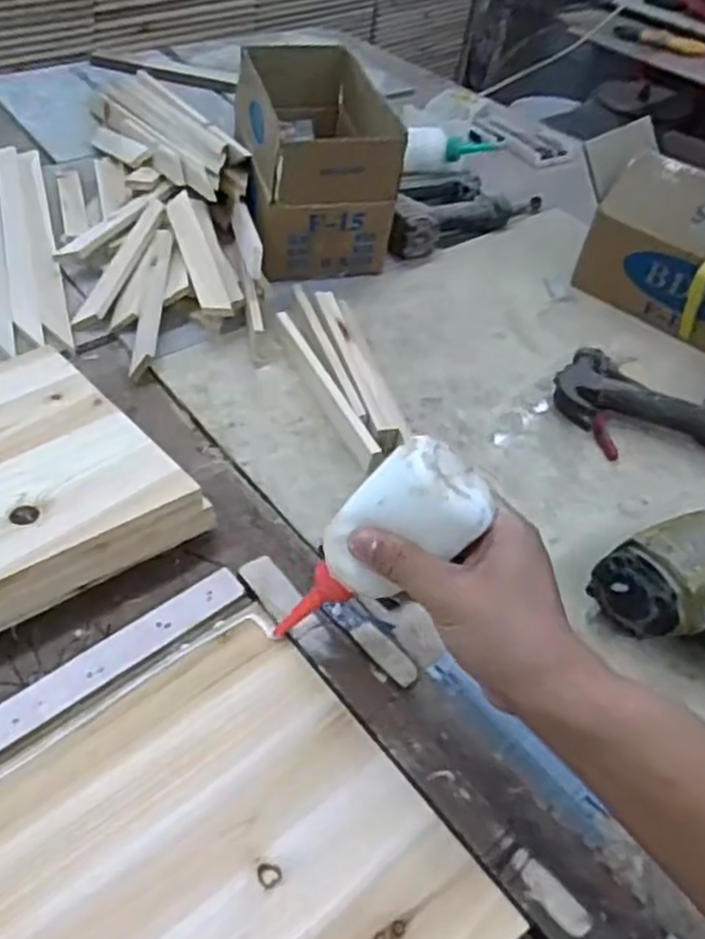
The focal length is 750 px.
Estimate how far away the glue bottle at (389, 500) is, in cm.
44.7
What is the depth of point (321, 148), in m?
0.765
